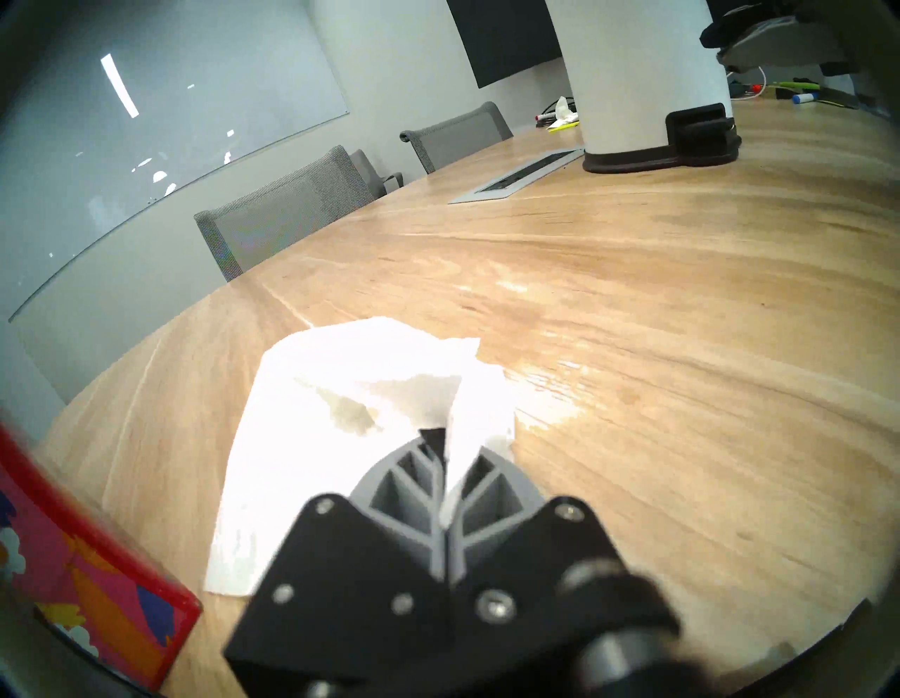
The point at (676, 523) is 0.0 cm above the tabletop.
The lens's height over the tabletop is 9.5 cm.
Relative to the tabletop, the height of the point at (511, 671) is 3.7 cm.
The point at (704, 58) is 9.6 cm above the tabletop.
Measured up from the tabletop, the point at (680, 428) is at 0.0 cm.
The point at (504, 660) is 3.7 cm above the tabletop.
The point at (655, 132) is 3.5 cm above the tabletop.
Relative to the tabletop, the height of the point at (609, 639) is 3.2 cm.
